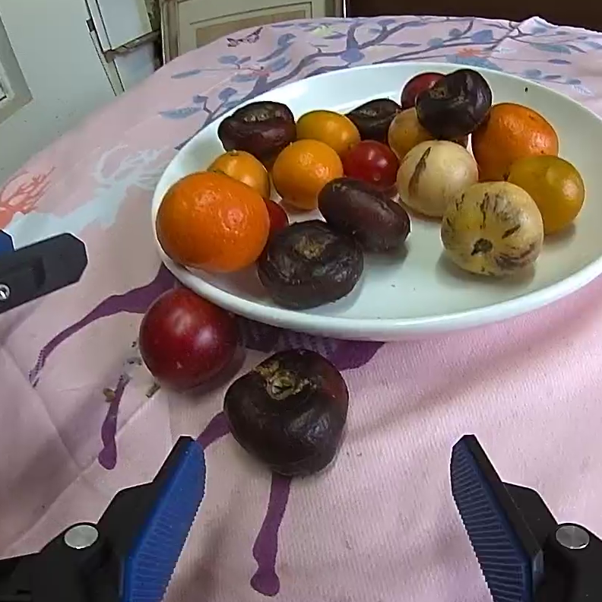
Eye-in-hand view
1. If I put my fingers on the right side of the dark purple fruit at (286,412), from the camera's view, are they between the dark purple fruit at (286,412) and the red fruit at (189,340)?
No.
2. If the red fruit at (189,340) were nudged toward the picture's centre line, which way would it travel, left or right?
Right.
